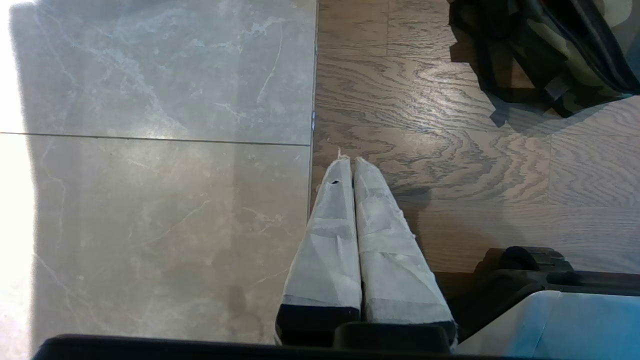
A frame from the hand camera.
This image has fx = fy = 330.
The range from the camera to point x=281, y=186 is 58.6 cm.
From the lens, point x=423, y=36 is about 57.6 cm away.
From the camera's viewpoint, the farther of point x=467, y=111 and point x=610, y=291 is point x=467, y=111.
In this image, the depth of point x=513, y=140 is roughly 58.0 cm.
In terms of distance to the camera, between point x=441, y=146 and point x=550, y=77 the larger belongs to point x=441, y=146.
